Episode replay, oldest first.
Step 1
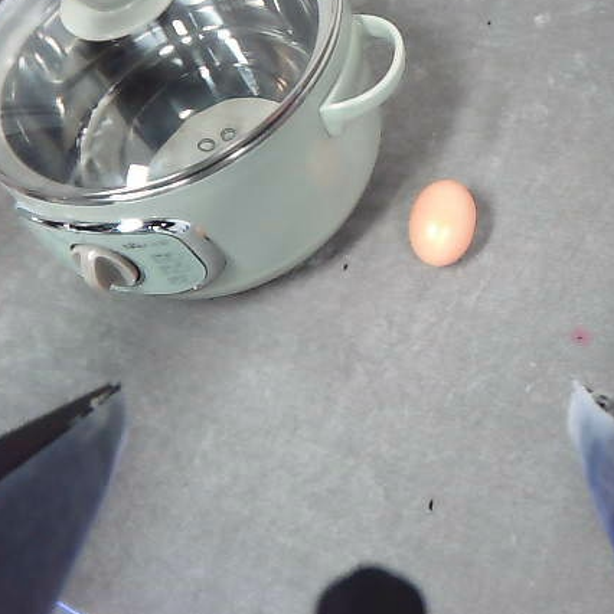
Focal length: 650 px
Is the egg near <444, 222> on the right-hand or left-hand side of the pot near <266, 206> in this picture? right
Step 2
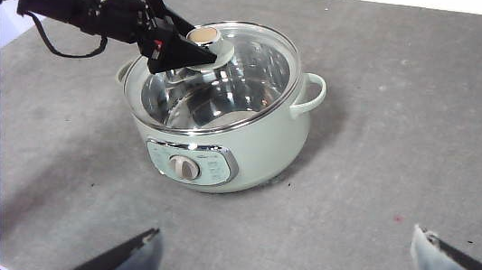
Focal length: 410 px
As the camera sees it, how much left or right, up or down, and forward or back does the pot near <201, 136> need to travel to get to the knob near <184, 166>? 2.5 centimeters left, 3.5 centimeters down, 2.2 centimeters forward
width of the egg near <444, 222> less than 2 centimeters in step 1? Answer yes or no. no
